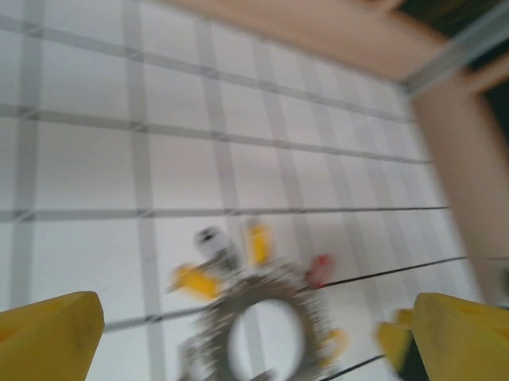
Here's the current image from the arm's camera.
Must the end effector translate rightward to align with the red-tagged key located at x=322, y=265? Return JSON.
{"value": true}
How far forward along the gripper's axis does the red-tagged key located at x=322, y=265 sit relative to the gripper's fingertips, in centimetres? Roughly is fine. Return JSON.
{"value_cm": 26}
